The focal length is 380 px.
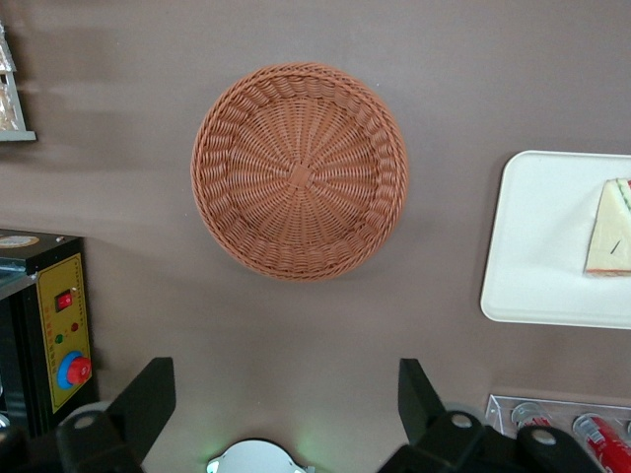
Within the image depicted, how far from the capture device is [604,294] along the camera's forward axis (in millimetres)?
591

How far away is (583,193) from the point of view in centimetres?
55.1

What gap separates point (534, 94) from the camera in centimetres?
52.0

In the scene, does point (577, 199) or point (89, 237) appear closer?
point (577, 199)

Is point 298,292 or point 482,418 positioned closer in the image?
point 298,292

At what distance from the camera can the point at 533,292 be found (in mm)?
596

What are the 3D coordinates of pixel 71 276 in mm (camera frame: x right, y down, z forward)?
(-383, 54, 590)

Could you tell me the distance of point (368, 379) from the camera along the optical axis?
2.160 ft

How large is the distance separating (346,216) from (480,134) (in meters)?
0.221

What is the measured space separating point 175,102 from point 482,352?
2.033ft

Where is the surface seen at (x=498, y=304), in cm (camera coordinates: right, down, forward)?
(28.6, 10.1, 60.5)

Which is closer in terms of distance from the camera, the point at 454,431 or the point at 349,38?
the point at 454,431

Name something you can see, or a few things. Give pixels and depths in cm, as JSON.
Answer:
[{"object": "cream tray", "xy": [541, 245], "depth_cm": 57.5}, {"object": "reddish-brown wicker basket", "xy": [298, 184], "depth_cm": 56.0}, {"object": "sandwich", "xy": [610, 229], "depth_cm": 55.6}, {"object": "black control box", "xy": [48, 335], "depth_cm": 55.2}]

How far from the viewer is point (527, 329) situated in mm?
616

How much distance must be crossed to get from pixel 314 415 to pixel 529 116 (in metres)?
0.593

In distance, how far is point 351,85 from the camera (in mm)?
474

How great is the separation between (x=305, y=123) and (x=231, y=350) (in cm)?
39.5

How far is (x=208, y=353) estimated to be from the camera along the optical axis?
0.662m
